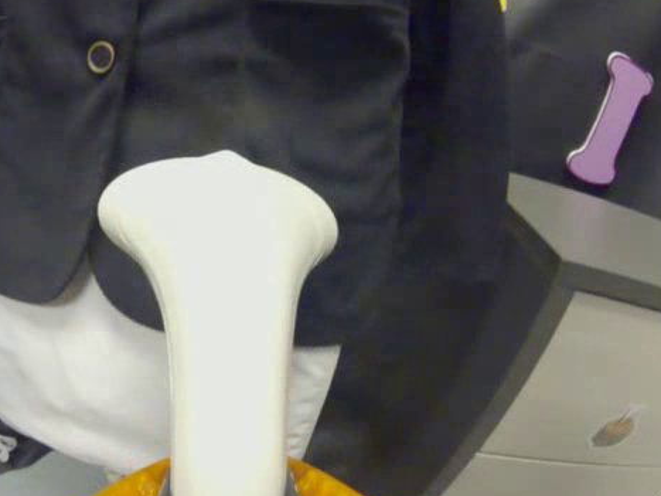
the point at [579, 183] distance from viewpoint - 78cm
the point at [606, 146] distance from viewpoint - 75cm
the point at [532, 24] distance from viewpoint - 65cm
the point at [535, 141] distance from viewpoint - 75cm
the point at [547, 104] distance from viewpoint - 71cm
